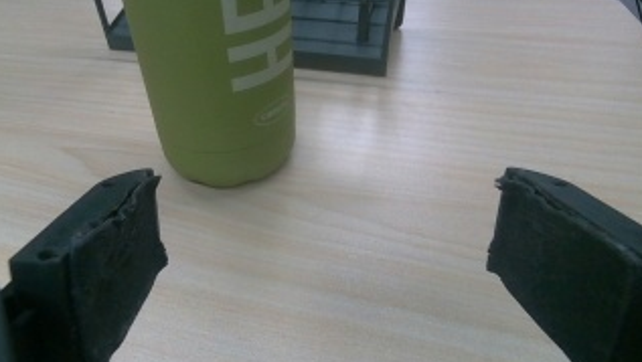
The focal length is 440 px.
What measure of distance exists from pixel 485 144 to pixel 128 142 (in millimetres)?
199

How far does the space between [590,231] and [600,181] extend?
0.17 metres

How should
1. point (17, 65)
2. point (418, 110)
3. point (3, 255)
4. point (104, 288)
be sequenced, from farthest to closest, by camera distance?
point (17, 65) > point (418, 110) > point (3, 255) > point (104, 288)

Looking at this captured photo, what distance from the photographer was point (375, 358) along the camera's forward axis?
0.493 ft

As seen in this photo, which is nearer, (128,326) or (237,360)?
(128,326)

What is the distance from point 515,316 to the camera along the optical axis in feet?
0.54

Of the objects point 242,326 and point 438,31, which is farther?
point 438,31

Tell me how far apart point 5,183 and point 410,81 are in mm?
248

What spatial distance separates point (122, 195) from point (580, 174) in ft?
0.72

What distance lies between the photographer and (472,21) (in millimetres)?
386

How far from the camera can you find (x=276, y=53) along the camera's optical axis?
0.18m

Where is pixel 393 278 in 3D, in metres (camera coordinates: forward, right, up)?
(0.176, 0.028, -0.038)

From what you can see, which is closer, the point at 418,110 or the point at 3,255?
the point at 3,255

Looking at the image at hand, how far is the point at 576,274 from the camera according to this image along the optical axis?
3.02 inches

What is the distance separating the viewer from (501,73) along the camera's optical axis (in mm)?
309

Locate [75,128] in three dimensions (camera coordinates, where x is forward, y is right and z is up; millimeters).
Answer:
(257, -150, 32)

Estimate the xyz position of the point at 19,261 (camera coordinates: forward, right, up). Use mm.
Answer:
(59, -42, -11)

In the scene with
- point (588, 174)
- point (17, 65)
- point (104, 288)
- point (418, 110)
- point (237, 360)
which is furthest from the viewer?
point (17, 65)

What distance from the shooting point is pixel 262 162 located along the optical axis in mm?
209

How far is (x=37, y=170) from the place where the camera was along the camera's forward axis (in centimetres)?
22.4

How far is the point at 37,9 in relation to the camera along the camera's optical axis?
432mm

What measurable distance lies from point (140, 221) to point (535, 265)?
0.07 metres

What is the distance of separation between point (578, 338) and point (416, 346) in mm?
83
